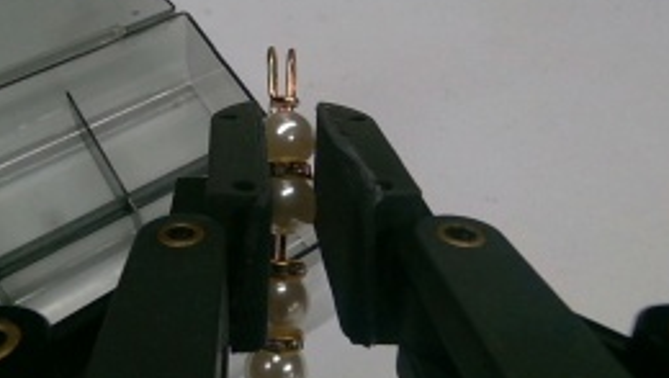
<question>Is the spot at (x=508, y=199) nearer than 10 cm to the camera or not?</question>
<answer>no</answer>
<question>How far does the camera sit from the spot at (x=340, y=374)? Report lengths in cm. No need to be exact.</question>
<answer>23 cm</answer>
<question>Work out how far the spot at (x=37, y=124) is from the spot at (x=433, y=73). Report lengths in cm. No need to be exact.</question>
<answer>20 cm</answer>
